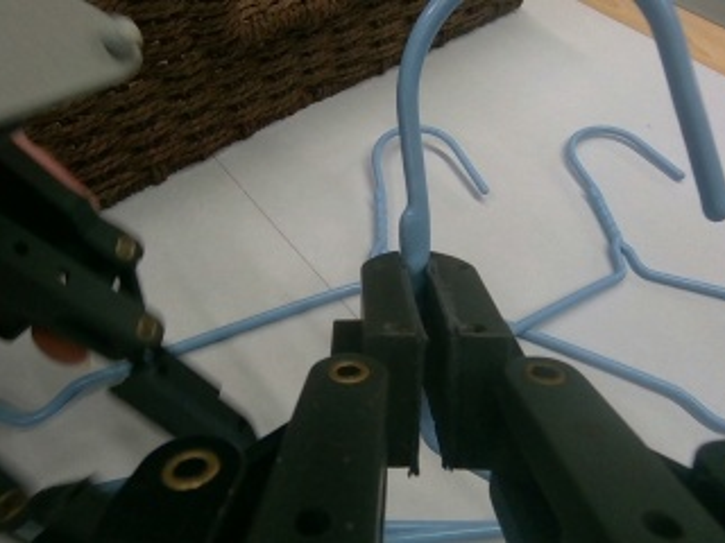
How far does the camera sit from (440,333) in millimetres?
84

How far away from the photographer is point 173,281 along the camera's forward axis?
22.7 centimetres

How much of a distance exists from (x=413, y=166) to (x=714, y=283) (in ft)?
0.649

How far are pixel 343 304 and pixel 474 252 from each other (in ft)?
0.228

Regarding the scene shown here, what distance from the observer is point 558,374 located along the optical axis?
7.1 centimetres

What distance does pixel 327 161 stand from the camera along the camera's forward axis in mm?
270

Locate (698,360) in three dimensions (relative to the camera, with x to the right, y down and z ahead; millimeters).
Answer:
(145, 39, 208)

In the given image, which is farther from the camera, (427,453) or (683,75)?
(427,453)

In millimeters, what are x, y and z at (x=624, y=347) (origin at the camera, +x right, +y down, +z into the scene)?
(114, 33, 212)

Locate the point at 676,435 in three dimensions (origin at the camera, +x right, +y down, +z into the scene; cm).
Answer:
(12.3, 6.5, 19.1)

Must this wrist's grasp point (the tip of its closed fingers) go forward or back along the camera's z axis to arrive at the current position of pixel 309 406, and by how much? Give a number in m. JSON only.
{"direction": "back", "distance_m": 0.048}

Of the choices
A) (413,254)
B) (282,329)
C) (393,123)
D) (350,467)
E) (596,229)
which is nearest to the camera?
(350,467)

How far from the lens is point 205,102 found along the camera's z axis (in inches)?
9.73

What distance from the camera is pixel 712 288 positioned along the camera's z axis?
225 millimetres

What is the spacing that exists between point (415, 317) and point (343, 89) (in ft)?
0.822

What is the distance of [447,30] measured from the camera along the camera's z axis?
32.1 centimetres

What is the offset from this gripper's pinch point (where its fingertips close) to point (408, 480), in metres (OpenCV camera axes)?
(0.007, 0.071, 0.069)

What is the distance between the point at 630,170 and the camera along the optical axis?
0.270 m

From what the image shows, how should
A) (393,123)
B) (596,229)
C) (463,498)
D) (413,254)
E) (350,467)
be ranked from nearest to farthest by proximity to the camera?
(350,467) → (413,254) → (463,498) → (596,229) → (393,123)

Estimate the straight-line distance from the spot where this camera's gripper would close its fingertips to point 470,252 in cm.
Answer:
13.4

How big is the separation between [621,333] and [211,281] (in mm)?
186

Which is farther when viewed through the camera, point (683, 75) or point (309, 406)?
point (683, 75)

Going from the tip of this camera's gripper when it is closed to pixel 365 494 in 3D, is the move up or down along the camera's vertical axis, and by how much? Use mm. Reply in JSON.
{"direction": "down", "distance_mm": 16}

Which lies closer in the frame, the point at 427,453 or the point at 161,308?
the point at 427,453

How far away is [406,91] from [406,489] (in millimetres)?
139

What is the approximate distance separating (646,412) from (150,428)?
196mm

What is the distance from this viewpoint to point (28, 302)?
0.117 m
